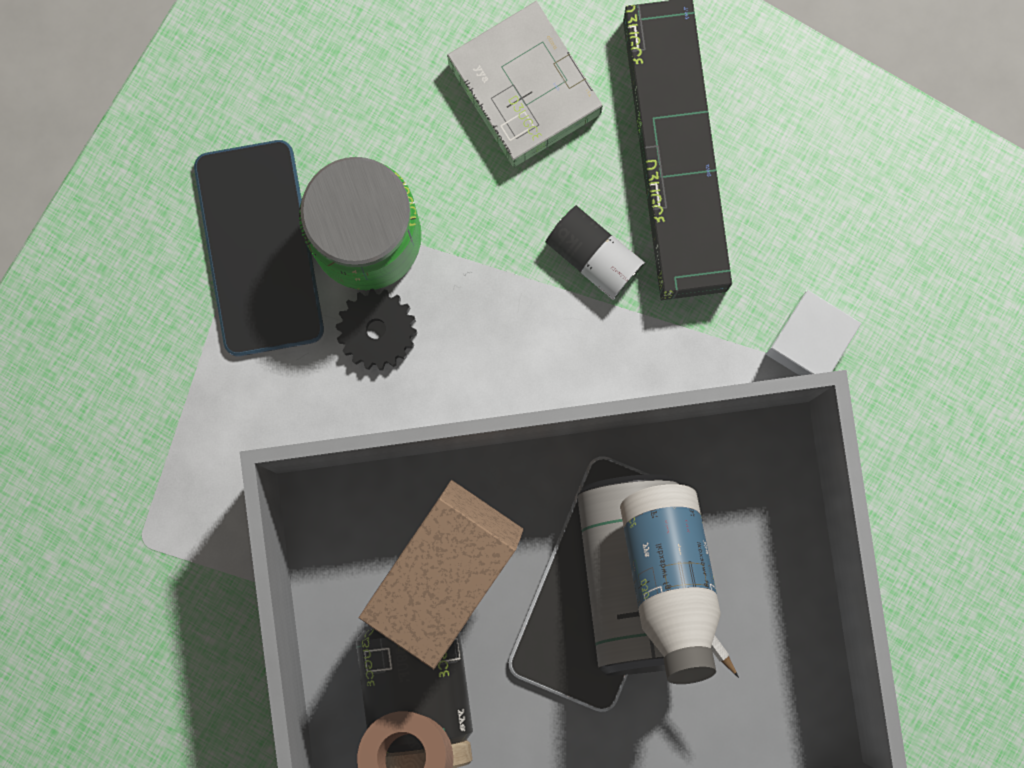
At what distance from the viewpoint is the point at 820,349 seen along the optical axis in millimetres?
1355

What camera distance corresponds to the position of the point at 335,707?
1.36 m

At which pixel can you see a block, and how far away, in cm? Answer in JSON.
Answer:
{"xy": [813, 336], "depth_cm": 135.6}

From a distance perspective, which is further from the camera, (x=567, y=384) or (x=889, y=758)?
(x=567, y=384)

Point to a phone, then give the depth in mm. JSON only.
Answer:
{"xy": [258, 248], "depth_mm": 1391}

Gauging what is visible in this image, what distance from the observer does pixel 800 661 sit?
1.37 meters

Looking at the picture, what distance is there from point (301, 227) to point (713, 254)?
27.3cm

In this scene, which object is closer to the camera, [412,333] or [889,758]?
[889,758]

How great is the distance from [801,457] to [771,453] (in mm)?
20

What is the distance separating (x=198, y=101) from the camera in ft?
4.63

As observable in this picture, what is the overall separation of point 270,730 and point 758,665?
329mm

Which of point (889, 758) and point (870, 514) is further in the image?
point (870, 514)

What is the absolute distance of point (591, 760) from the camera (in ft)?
4.46

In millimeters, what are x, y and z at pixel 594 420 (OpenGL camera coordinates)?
(52, -23, -1292)

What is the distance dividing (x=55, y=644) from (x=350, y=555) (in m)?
0.21

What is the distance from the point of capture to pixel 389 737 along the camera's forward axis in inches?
50.47

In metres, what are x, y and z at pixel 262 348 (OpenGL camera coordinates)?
(-0.169, 0.024, -1.384)

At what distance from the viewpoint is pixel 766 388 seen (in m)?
1.27

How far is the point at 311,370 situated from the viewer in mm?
1391
